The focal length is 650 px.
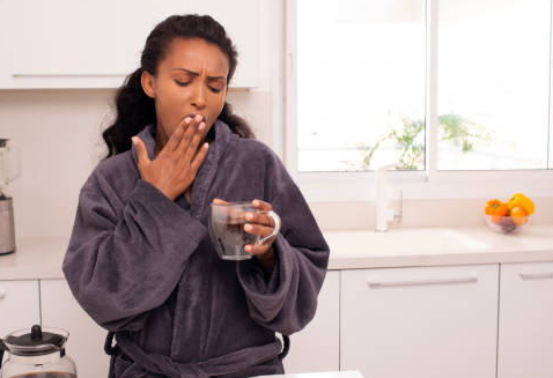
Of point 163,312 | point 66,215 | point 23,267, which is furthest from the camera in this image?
point 66,215

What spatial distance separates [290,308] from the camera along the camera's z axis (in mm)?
1249

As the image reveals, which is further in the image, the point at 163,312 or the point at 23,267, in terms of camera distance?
the point at 23,267

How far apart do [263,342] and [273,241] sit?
0.90 ft

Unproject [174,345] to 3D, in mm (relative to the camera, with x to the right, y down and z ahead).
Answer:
(-197, 300, 1261)

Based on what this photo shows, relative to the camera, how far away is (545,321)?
2.35 m

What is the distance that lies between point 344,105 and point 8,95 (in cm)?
140

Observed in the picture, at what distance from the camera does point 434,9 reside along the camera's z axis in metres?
2.86

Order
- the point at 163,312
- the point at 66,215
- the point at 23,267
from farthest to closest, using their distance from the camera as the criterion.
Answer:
the point at 66,215
the point at 23,267
the point at 163,312

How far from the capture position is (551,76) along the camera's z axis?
9.80 ft

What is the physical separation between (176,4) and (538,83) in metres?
1.71

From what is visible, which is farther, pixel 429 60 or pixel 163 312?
pixel 429 60

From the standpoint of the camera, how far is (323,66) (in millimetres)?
2874

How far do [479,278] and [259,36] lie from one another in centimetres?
124

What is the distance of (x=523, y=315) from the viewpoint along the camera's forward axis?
234cm

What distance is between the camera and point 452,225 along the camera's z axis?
2883 millimetres

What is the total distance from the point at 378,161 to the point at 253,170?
1.66 m

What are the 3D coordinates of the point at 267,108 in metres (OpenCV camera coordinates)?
(-0.04, -0.34, 2.71)

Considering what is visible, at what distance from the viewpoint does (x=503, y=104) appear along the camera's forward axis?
3006mm

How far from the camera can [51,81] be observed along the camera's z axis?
7.69 ft

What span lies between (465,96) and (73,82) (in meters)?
1.70

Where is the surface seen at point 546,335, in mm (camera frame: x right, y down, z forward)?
(978, 532, 2358)

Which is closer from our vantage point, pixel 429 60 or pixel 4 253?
pixel 4 253
